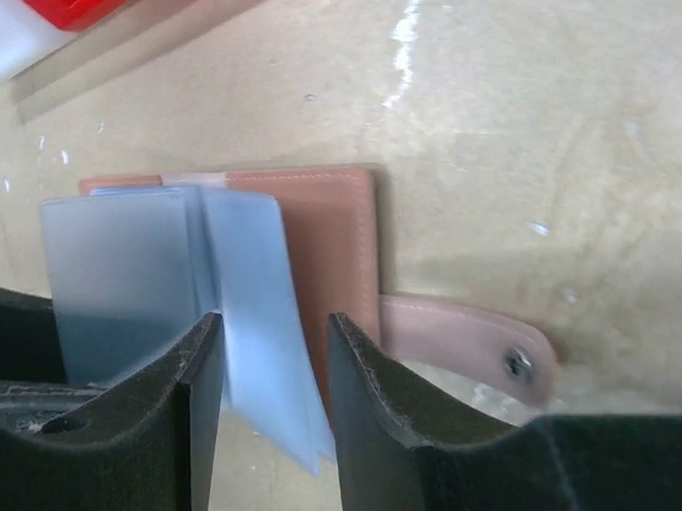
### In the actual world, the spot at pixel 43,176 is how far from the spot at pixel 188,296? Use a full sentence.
The spot at pixel 43,176 and the spot at pixel 188,296 are 144 mm apart.

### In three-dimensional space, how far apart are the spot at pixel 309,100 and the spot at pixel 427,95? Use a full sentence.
The real-world distance between the spot at pixel 309,100 and the spot at pixel 427,95 is approximately 40 mm.

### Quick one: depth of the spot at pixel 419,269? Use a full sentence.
The range from the camera to the spot at pixel 419,269 is 166 mm.

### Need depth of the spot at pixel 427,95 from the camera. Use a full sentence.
The camera sees the spot at pixel 427,95 at a depth of 152 mm.

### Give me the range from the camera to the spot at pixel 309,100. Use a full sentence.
Seen from the camera, the spot at pixel 309,100 lies at a depth of 172 mm.

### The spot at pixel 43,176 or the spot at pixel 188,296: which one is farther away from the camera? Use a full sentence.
Comparing how far the spot at pixel 43,176 and the spot at pixel 188,296 are from the camera, the farther is the spot at pixel 43,176.

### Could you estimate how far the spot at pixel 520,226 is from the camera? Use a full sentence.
From the viewpoint of this photo, the spot at pixel 520,226 is 147 mm away.

